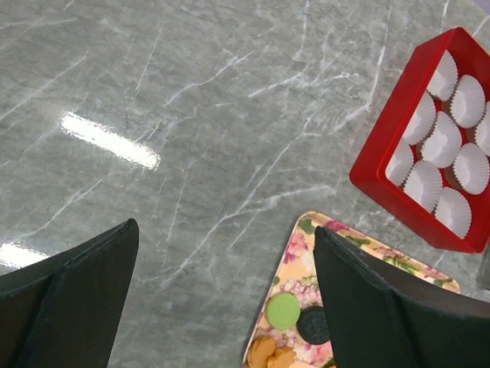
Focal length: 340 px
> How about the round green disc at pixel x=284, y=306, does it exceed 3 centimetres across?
yep
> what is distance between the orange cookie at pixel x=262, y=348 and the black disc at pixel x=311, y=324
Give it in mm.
68 millimetres
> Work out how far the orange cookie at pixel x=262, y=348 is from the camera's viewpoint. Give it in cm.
38.9 centimetres
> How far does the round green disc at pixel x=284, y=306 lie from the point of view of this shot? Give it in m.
0.412 metres
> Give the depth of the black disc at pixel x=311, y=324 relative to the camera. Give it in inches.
16.2 inches
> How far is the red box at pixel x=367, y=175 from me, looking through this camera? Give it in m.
0.428 metres
